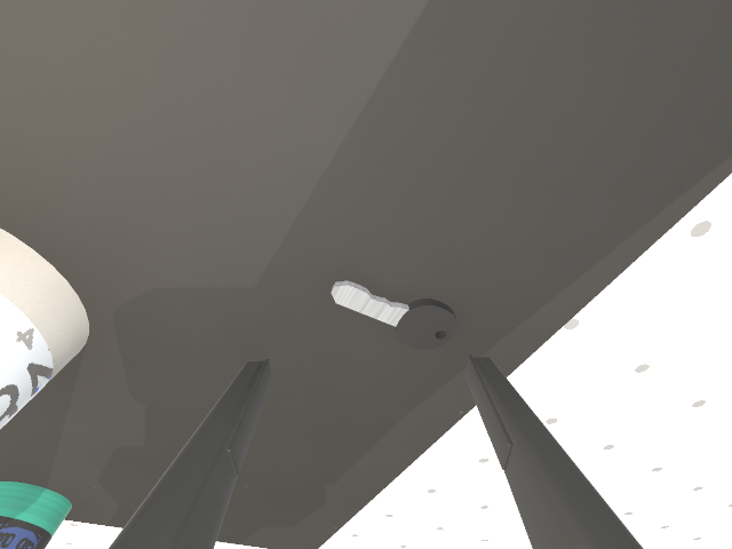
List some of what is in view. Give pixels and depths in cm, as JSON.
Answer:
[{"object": "key", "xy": [406, 317], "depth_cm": 10.0}]

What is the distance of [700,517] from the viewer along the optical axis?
0.680 ft

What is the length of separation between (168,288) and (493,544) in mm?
297

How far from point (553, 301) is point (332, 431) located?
11.0 cm

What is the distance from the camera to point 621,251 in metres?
0.090

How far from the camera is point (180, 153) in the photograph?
0.246 ft

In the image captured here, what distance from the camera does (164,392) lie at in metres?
0.127

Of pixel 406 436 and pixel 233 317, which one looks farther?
pixel 406 436

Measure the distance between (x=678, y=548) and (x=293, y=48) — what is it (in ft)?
1.357

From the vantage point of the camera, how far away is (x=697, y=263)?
0.095 meters

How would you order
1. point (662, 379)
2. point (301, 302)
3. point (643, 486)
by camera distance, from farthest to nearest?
1. point (643, 486)
2. point (662, 379)
3. point (301, 302)

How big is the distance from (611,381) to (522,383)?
0.121 feet

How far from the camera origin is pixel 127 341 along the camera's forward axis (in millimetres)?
111

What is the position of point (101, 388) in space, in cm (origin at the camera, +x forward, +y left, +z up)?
(12.5, 10.9, -4.7)

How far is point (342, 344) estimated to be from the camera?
0.112m

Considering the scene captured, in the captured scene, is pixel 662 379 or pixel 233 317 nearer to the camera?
pixel 233 317

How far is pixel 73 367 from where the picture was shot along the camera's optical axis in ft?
0.388

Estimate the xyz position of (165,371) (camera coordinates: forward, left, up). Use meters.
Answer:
(0.120, 0.079, -0.038)
